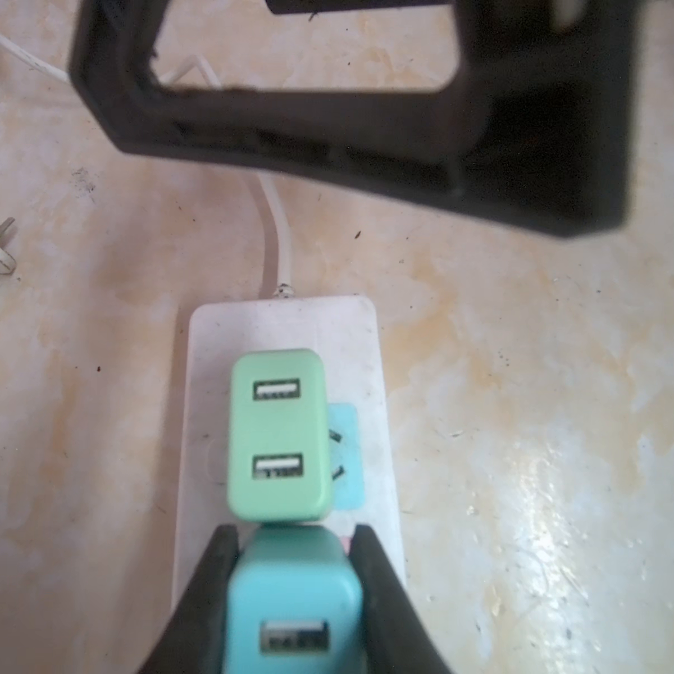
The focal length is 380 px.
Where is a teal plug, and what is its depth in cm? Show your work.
Pixel: (295, 586)
Edges: (227, 599), (361, 599)
Apparent size = 361 - 227 = 134 px
Real size ≈ 2.5 cm
Depth = focal length × real size / apparent size = 380 × 2.5 / 134 = 7.1 cm
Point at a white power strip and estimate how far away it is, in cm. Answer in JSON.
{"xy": [329, 326], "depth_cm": 15.3}
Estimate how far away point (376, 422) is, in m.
0.139
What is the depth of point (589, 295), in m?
0.180
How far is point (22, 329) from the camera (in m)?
0.197
